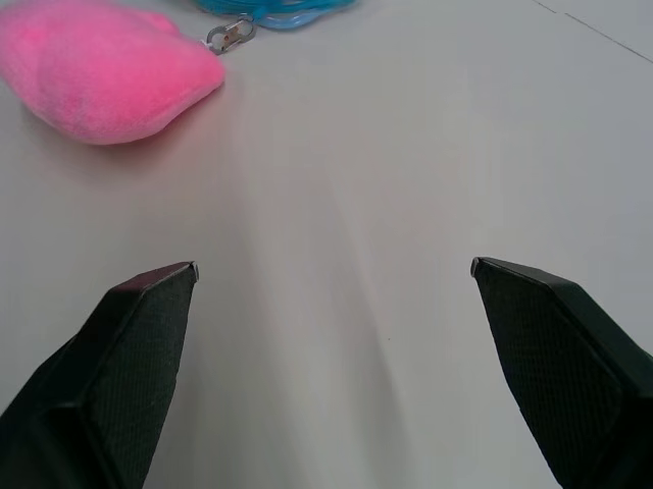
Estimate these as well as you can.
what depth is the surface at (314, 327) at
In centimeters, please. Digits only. 17.3
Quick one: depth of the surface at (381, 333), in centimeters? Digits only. 17.1
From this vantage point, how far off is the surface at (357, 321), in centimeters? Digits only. 17.5
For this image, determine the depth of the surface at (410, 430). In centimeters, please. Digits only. 15.1
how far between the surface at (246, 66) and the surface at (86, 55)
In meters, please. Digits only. 0.106
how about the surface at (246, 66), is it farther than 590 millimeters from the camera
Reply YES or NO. NO.
